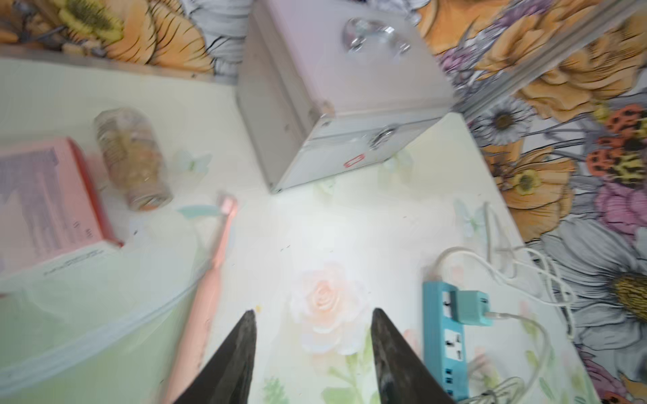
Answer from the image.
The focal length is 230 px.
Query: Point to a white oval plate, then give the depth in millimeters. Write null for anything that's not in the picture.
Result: null
